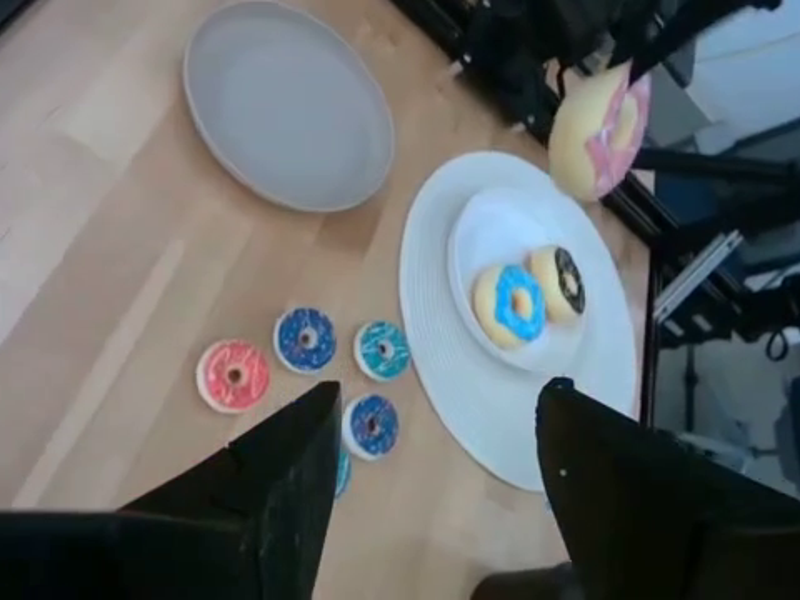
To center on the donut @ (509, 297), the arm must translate right.
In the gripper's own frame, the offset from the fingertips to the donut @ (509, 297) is 10.1 cm right, 11.1 cm down and 38.8 cm forward.
